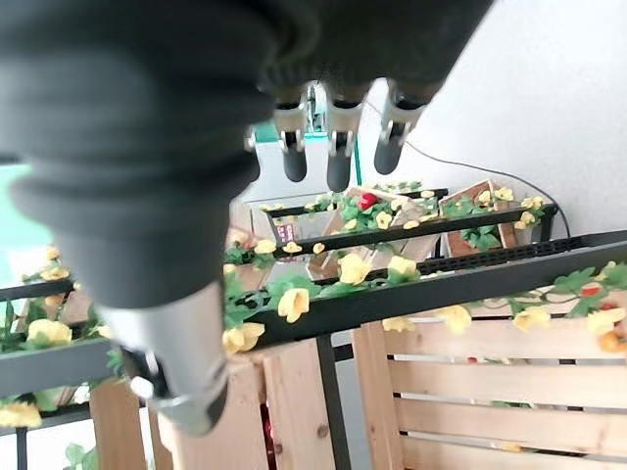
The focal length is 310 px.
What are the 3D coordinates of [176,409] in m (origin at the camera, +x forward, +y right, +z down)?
(0.078, -0.031, 0.040)

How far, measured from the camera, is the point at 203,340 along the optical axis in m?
0.071

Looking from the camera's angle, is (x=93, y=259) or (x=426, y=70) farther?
(x=426, y=70)

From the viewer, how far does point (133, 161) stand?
4.6cm

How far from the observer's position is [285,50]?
2.42 inches

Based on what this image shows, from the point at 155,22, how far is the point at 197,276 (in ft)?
0.135

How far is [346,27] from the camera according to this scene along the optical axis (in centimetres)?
6.4

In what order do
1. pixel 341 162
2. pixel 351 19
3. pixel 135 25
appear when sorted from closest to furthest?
pixel 135 25 < pixel 351 19 < pixel 341 162

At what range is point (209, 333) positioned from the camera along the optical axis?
0.072 metres

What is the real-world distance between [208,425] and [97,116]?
81mm

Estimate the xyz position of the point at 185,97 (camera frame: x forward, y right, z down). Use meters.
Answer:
(0.044, -0.016, -0.022)

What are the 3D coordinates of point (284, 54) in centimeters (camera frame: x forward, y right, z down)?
(6.3, -0.3, -4.0)

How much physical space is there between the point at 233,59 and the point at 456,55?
6.4 cm

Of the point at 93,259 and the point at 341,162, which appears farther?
the point at 341,162

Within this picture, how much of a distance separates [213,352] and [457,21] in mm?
93

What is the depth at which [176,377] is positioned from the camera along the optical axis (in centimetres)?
7.3

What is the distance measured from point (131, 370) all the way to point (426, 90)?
116 mm

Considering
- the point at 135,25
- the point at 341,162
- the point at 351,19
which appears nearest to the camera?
the point at 135,25

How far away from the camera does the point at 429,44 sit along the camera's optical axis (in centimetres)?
7.3

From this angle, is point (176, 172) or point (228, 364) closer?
point (176, 172)

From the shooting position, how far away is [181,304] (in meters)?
0.063

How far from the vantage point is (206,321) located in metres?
0.069
